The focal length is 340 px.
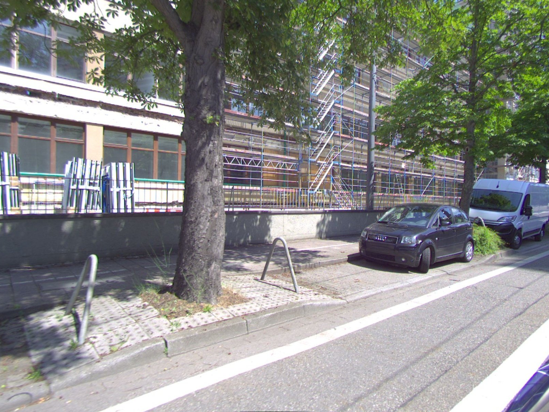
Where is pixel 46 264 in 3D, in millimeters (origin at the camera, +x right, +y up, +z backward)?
(-4633, -1138, -6926)

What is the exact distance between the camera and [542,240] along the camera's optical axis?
14265mm

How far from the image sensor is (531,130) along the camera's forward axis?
16646 millimetres

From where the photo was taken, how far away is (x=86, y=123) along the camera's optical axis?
15.4m

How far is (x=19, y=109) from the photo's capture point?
13806 mm

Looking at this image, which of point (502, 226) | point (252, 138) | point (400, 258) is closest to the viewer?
point (400, 258)

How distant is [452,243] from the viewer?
27.7ft

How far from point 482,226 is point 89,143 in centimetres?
1617

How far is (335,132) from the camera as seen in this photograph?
23.8m

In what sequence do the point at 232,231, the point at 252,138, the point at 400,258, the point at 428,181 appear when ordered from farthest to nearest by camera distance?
1. the point at 428,181
2. the point at 252,138
3. the point at 232,231
4. the point at 400,258

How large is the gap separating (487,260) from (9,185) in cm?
1447

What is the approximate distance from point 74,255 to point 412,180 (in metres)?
33.0

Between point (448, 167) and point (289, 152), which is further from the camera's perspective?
point (448, 167)

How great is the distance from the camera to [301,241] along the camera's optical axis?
11.0m

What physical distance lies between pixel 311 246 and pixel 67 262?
625 centimetres

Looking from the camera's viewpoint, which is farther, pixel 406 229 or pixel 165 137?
pixel 165 137

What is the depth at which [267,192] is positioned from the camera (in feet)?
72.9

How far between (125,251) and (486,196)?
13613 millimetres

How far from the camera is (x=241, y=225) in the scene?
32.9 ft

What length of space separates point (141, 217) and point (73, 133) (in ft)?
42.2

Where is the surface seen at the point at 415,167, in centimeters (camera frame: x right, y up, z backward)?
(1423, 372, -3443)

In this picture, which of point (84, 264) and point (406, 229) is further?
point (406, 229)

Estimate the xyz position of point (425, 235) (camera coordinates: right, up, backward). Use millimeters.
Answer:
(3395, -629, -7634)
